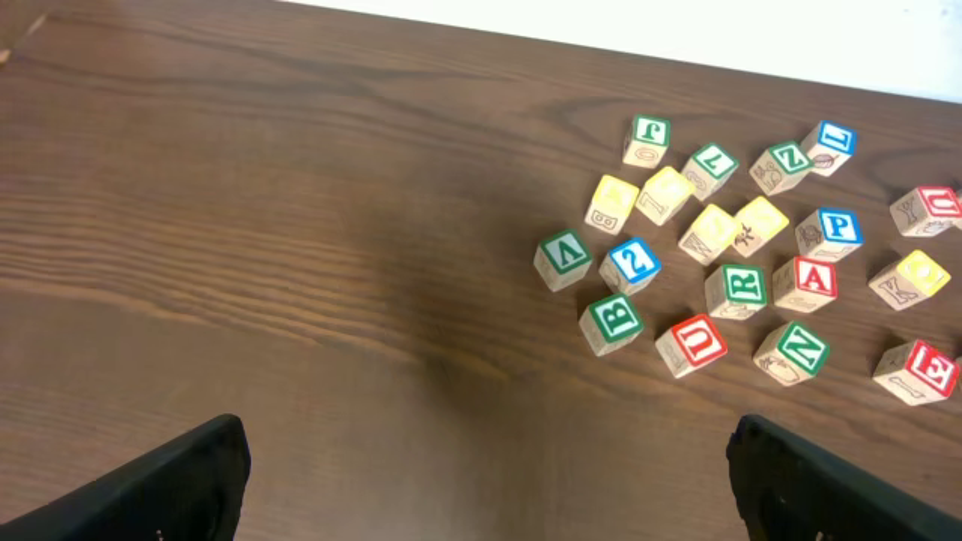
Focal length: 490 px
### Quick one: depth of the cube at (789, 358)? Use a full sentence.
The camera is separated from the cube at (789, 358) by 0.325 m.

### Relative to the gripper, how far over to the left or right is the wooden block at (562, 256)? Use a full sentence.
Relative to the jaws, the side-to-side position of the wooden block at (562, 256) is 0.056 m to the right.

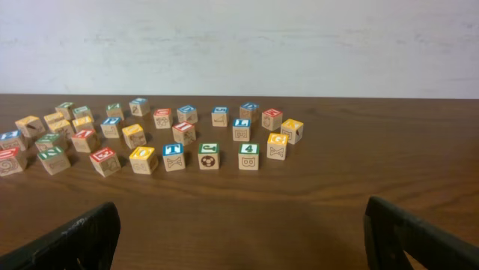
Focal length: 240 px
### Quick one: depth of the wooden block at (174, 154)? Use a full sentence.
The camera is separated from the wooden block at (174, 154) by 0.365 m.

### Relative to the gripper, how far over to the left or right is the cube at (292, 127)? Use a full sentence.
Relative to the jaws, the side-to-side position of the cube at (292, 127) is 0.093 m to the right.

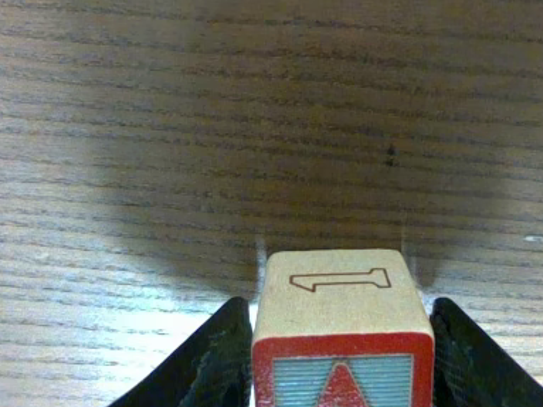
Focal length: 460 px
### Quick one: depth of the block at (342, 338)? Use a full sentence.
The camera is separated from the block at (342, 338) by 0.071 m.

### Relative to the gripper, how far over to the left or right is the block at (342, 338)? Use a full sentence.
Relative to the jaws, the side-to-side position of the block at (342, 338) is 0.002 m to the right.

